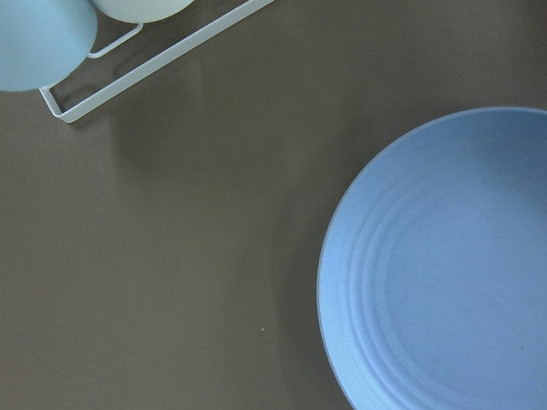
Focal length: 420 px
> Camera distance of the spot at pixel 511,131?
27.3 centimetres
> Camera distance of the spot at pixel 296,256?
28.9 centimetres
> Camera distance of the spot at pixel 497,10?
29.8 centimetres
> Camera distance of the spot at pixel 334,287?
27.0 centimetres
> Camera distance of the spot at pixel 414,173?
27.9 centimetres
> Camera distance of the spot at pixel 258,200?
29.5 centimetres
